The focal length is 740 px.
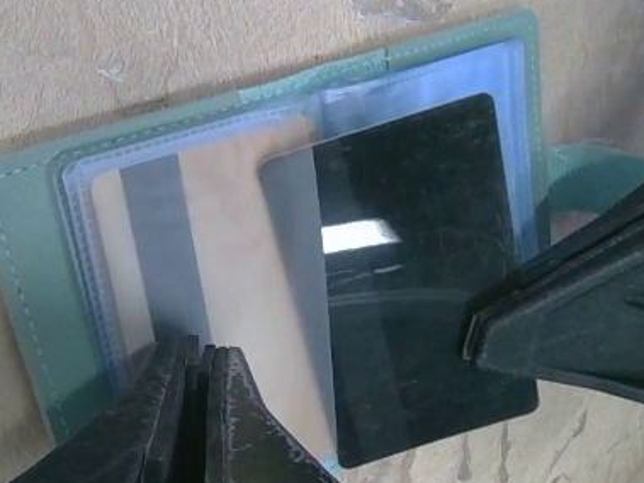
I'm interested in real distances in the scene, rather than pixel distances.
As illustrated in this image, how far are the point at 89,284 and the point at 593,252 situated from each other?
11.5 cm

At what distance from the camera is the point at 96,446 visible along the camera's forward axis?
0.09m

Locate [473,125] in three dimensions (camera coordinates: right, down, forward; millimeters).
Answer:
(39, -31, 200)

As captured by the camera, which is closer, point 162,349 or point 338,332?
point 162,349

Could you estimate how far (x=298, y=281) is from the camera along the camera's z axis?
0.18 meters

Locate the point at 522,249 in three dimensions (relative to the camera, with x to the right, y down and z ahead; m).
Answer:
(0.058, 0.002, 0.222)

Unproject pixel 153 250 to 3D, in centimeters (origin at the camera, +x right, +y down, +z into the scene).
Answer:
(-3.6, 0.2, 15.2)

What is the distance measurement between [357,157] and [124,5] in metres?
0.07

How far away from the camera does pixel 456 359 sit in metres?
0.20

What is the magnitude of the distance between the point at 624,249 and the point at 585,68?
8.8 centimetres

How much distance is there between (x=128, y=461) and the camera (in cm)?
8.3

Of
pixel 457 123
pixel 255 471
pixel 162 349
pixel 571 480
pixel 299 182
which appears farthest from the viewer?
pixel 571 480

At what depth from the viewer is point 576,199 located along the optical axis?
0.24m

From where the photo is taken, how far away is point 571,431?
10.84 inches

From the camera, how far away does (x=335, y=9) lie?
174 mm

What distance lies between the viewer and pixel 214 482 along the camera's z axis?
0.08 meters

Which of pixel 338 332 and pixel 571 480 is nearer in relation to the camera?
pixel 338 332

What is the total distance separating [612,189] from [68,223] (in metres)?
0.17

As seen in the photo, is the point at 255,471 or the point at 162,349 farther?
the point at 162,349

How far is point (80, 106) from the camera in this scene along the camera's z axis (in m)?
0.14

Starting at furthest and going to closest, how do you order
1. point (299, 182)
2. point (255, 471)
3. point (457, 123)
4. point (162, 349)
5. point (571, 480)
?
point (571, 480) > point (457, 123) > point (299, 182) > point (162, 349) > point (255, 471)

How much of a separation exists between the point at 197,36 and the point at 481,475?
169 millimetres

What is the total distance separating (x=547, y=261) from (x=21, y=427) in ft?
0.41
